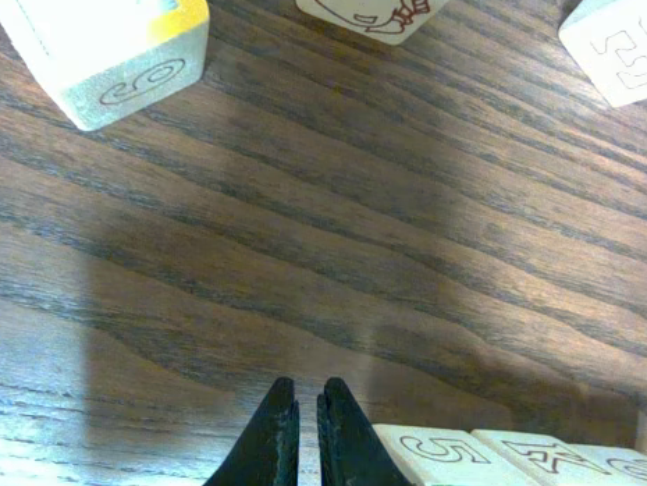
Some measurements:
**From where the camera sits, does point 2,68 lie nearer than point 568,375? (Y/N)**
Y

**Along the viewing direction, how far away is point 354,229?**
0.114 metres

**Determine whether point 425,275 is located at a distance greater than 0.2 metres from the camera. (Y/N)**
N

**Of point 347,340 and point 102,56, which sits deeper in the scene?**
point 347,340

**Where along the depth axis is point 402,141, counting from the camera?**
0.118 metres

